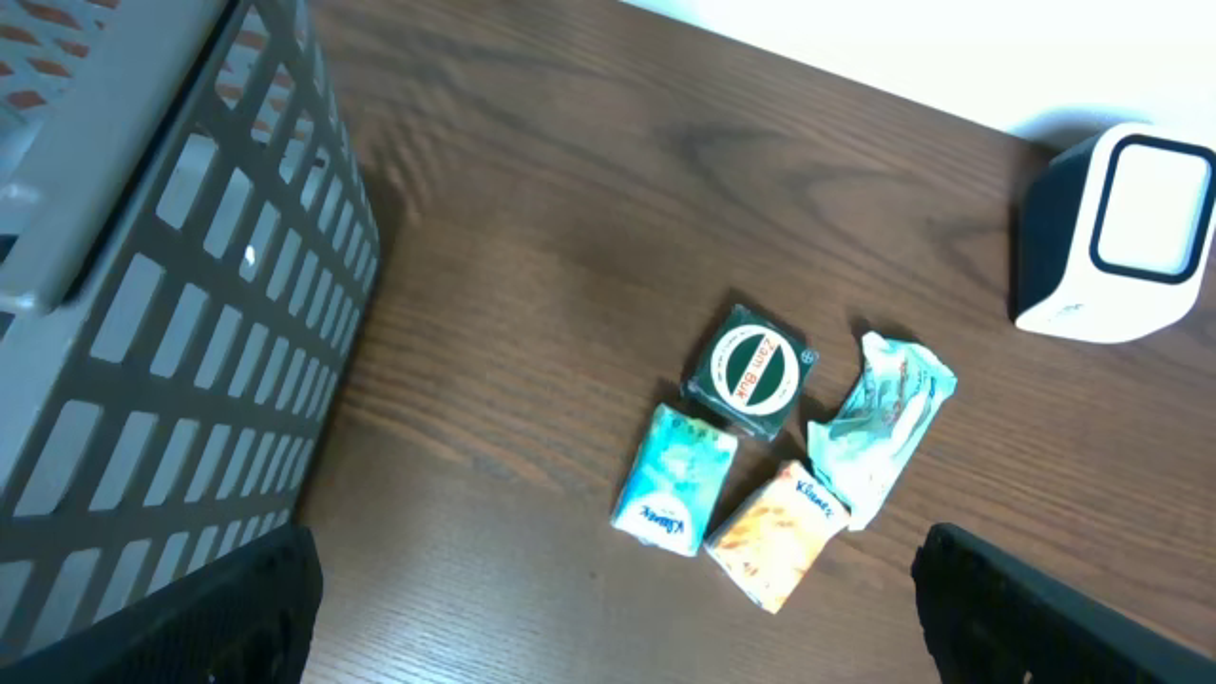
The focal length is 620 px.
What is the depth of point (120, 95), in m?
0.126
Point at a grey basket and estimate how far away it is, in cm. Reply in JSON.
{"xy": [192, 236], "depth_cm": 16.2}
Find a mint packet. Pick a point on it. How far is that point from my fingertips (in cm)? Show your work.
Where the fingertips would meet: pixel (607, 561), depth ≈ 9.5 cm
Mint packet: pixel (686, 453), depth ≈ 35.8 cm
Forward = object depth − fingertip depth = 35.8 − 9.5 = 26.3 cm
Right of the fingertips ≈ 4.4 cm
Down from the fingertips ≈ 3.0 cm
Total distance = √(forward² + right² + down²) = √(26.3² + 4.4² + 3.0²) = 26.8 cm
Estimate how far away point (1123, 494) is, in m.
0.413
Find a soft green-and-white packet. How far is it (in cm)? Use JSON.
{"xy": [859, 447], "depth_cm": 36.3}
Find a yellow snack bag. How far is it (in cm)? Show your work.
Pixel: (770, 540)
Edge pixels: (736, 581), (826, 491)
Size in the image = √((826 − 736)² + (581 − 491)²) = 127 px
Real size ≈ 7.4 cm
Depth = focal length × real size ÷ size in the image = 620 × 7.4 ÷ 127 = 36.1 cm
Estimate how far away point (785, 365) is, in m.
0.381
